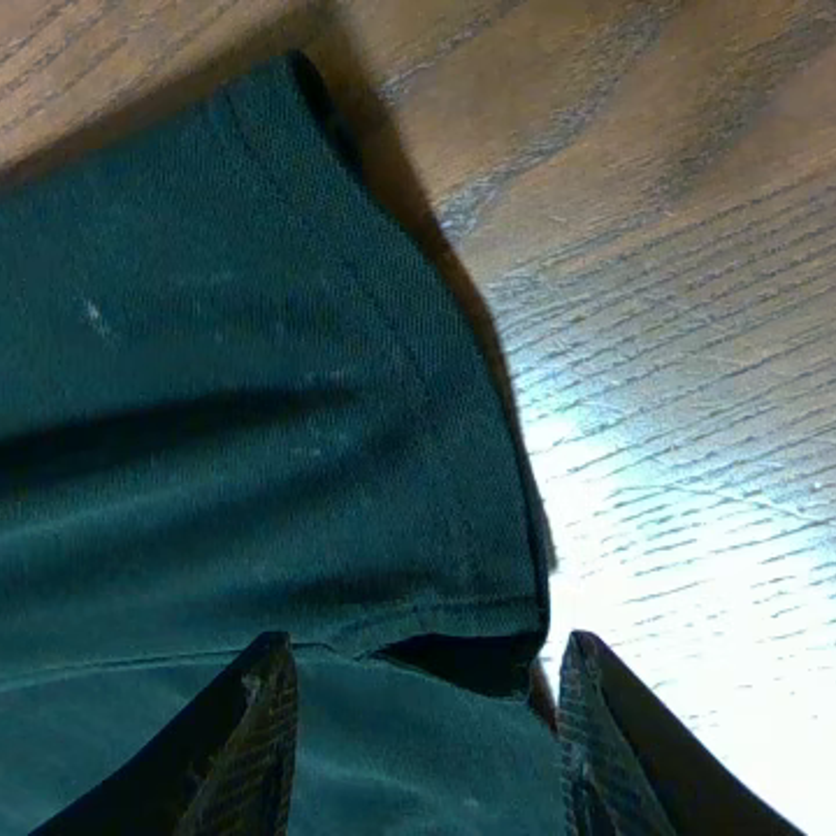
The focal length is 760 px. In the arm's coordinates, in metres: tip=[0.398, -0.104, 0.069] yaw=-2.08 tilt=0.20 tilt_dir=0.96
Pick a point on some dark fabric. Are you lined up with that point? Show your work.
Dark fabric: at (107, 442)
Going straight down, the gripper lands at: (504, 435)
Gap right in the picture ≈ -0.100 m
Gap up in the picture ≈ -0.012 m
Picture right, in the arm's axes = (cos(yaw), sin(yaw)) = (cos(-2.08), sin(-2.08)) = (-0.487, -0.873)
Picture up, in the arm's axes = (-sin(yaw), cos(yaw)) = (0.873, -0.487)
Move = gap right * picture right + gap up * picture up = -0.100 * (-0.487, -0.873) + (-0.012) * (0.873, -0.487) = (0.038, 0.093) m
Goal = tip + move = (0.398, -0.104) + (0.038, 0.093) = (0.436, -0.011) m
Distance to move = sqrt(0.038^2 + 0.093^2) = 0.100 m
Lined up (within 0.02 m)? 0.100 >= 0.02, so no
